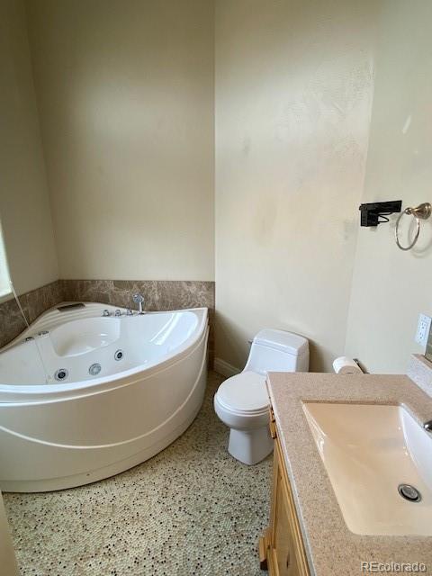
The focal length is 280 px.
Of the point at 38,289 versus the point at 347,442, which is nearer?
the point at 347,442

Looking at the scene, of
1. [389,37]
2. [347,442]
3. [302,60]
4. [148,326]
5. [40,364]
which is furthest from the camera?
[148,326]

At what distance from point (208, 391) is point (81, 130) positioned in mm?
2529

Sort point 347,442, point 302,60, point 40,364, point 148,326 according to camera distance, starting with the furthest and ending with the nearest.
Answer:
point 148,326, point 40,364, point 302,60, point 347,442

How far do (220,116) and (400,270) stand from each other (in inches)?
72.6

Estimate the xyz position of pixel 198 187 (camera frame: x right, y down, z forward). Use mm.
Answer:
(-154, -882, 2449)

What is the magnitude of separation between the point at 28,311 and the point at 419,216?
2.64 m

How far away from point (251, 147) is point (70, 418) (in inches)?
83.8

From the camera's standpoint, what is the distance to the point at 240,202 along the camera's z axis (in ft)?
7.36

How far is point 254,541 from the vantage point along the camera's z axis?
1344 millimetres

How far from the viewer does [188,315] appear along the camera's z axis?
249 centimetres

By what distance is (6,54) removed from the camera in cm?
205

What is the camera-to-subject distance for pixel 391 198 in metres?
1.31

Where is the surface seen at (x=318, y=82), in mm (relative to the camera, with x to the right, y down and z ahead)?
(612, -1233, 1671)

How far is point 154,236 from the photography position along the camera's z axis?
258 cm

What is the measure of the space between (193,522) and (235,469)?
39cm

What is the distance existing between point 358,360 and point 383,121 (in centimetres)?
126

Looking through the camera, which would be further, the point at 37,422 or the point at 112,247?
the point at 112,247

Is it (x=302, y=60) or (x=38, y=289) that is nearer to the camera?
(x=302, y=60)

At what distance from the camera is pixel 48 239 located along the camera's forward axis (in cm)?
253

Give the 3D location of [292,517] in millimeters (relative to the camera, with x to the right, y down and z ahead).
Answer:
(192, 579, 704)

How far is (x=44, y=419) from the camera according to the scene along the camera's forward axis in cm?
148

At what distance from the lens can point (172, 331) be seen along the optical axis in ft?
8.27
